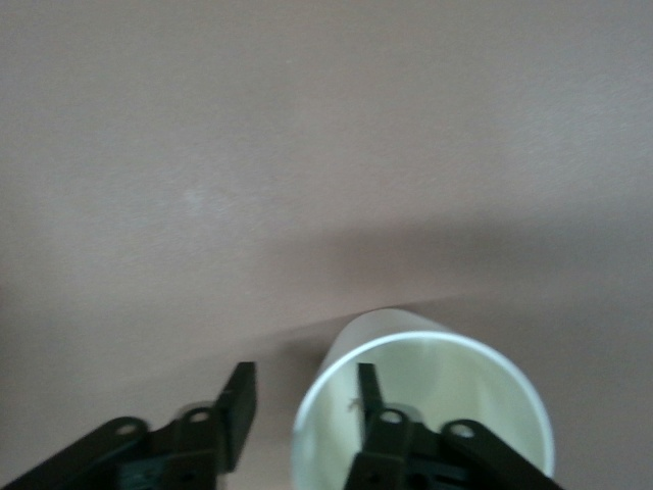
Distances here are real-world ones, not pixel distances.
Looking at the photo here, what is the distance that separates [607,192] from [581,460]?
13.5 centimetres

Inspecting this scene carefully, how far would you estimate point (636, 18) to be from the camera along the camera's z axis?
0.187m

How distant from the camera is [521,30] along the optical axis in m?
0.189

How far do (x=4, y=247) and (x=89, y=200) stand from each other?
1.98 inches

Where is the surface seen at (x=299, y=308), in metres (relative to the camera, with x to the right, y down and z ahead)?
(-0.015, 0.030, 0.197)

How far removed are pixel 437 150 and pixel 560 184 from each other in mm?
63

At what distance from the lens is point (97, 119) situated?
0.195 metres

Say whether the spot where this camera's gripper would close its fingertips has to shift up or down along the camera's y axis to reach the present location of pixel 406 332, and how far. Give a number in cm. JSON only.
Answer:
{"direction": "up", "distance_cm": 3.5}

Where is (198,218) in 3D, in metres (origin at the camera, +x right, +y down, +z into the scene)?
(-0.065, -0.015, 0.196)

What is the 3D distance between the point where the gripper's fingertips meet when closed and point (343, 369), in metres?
0.035

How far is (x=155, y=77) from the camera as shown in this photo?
0.193m

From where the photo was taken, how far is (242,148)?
0.636 ft

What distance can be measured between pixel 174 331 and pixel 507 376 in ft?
0.504

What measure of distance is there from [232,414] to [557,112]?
196mm

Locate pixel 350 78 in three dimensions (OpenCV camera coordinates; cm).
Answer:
(1.0, -8.3, 19.1)

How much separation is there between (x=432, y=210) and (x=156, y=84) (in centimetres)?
14.9

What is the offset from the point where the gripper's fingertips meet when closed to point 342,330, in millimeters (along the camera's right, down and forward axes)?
(17, -22, 33)

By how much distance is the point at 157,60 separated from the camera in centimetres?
19.3

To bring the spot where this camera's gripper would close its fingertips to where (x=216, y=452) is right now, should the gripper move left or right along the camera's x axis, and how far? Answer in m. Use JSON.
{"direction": "left", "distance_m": 0.018}

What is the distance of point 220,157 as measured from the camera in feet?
0.638

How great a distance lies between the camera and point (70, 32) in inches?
7.59

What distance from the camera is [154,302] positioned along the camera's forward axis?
199 mm
